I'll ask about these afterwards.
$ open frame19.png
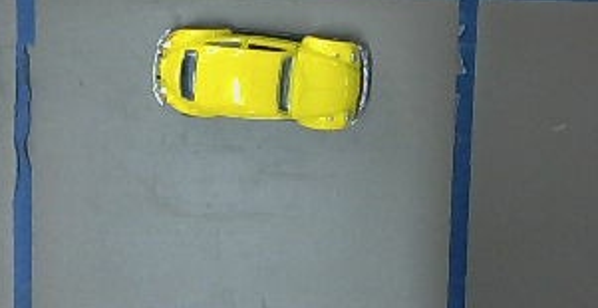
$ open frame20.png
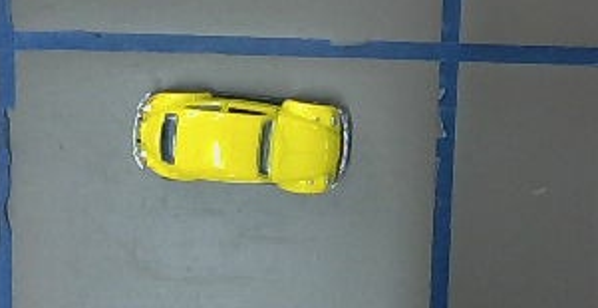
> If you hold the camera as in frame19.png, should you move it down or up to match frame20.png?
up
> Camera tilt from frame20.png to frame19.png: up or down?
down
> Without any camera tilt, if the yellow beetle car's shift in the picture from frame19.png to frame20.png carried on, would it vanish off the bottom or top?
bottom
